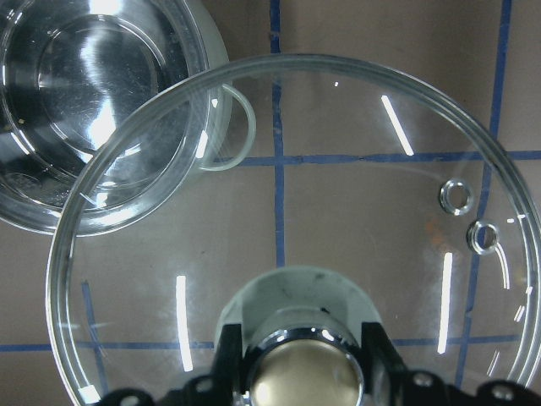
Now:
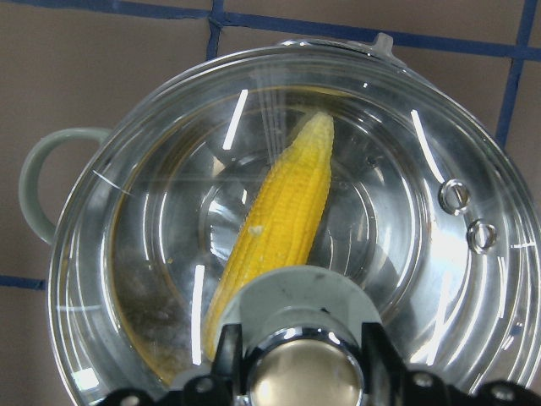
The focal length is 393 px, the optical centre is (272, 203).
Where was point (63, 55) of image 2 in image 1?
out of view
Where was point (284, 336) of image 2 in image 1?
moved
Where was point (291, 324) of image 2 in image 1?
moved
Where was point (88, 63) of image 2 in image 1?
out of view
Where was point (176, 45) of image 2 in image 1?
out of view
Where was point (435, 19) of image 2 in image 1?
out of view
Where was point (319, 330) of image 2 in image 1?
moved
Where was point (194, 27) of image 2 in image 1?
out of view
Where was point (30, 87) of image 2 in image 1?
out of view
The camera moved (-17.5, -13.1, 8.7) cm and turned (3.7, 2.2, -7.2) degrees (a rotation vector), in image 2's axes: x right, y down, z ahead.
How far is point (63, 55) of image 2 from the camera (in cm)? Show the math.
Match in image 1: out of view, so can't triangulate
Depth ≈ 30.9 cm
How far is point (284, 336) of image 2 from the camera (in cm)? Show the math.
Match in image 1: it moved, so can't triangulate
Depth ≈ 13.5 cm
